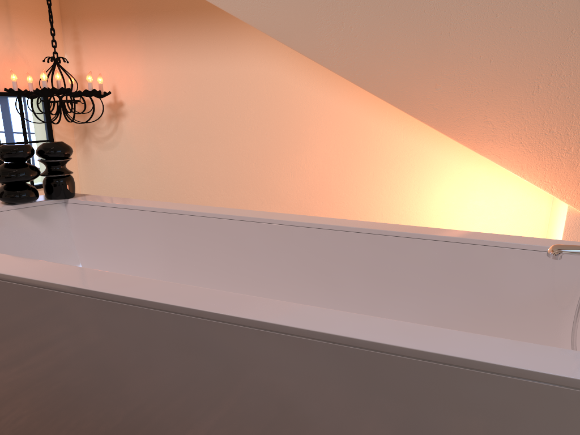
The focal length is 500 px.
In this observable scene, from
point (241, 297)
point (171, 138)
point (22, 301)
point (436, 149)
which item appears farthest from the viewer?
point (171, 138)

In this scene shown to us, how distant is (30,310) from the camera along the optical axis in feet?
3.41

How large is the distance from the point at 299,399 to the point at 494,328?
30.2 inches

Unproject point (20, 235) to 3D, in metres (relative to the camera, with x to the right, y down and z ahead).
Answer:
(-0.93, -0.01, 1.73)

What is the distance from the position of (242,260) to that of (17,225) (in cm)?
80

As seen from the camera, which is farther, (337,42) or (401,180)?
(401,180)

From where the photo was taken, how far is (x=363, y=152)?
2.94m

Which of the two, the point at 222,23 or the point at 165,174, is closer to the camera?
the point at 222,23

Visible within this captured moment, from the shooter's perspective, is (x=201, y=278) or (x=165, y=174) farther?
(x=165, y=174)

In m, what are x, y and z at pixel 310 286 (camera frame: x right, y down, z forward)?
(0.06, 0.15, 1.57)

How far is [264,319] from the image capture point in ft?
2.74

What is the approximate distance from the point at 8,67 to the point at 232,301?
306 cm

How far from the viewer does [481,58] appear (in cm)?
168

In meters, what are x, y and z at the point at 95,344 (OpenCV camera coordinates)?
(-0.39, 0.21, 1.00)

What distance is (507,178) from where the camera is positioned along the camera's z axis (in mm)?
2687

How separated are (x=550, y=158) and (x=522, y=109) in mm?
267

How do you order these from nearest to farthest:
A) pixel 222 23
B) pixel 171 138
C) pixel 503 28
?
pixel 503 28 < pixel 222 23 < pixel 171 138

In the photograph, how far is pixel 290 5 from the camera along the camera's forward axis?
175 cm

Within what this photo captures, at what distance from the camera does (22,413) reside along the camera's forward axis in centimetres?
119

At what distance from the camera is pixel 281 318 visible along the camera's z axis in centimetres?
84

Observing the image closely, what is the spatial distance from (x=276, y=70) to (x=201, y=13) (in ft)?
2.01

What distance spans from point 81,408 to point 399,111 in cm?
229

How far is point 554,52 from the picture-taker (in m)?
1.59
